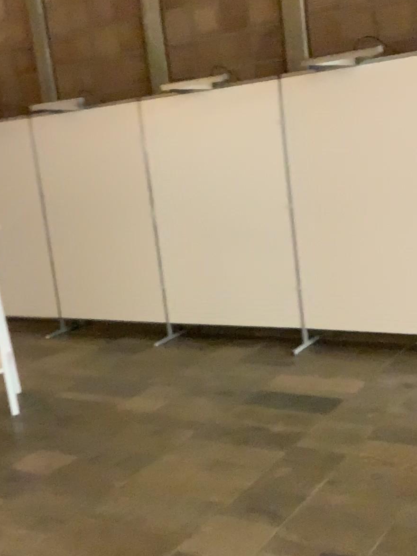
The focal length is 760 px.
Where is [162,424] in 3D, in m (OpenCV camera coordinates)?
(-0.26, 0.84, 4.37)

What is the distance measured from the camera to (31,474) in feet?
12.9

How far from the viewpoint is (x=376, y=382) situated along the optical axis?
4634mm

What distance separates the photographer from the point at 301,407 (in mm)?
4396

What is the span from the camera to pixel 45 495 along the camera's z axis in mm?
3664

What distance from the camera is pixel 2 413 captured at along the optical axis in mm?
4837

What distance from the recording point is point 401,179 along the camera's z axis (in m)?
4.88

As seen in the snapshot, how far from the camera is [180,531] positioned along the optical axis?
3190 mm

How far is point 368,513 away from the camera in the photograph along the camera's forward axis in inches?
124

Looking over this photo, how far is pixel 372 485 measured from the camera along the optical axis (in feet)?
11.1
